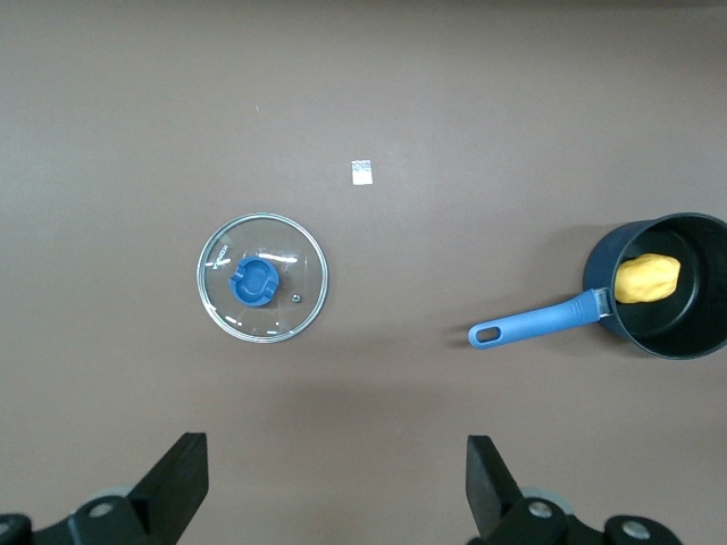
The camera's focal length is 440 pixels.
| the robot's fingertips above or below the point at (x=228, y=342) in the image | Below |
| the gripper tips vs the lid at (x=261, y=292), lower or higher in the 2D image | Lower |
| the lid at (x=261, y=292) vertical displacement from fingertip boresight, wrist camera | Up: 11 millimetres |
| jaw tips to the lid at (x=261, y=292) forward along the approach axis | 378 millimetres |
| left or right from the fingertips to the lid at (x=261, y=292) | Left |
